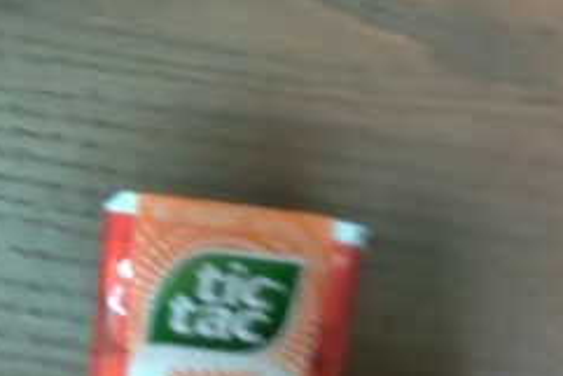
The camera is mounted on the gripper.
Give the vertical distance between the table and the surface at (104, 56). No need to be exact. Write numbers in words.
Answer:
Zero centimetres.
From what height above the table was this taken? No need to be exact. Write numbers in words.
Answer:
Twelve centimetres.
